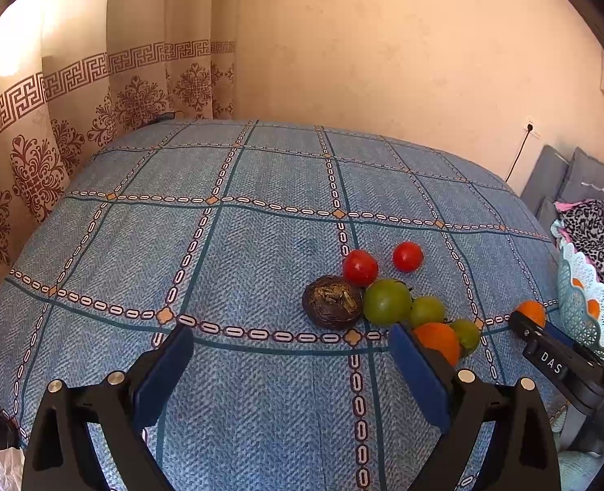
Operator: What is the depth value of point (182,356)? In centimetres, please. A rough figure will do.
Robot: Approx. 9 centimetres.
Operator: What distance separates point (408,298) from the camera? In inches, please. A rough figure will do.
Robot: Approx. 6 inches.
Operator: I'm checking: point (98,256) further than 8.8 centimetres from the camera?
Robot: Yes.
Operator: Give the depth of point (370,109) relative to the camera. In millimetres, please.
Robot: Approx. 936 millimetres.
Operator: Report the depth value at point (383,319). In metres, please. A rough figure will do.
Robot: Approx. 0.15 metres.
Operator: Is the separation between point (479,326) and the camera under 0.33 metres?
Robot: Yes.
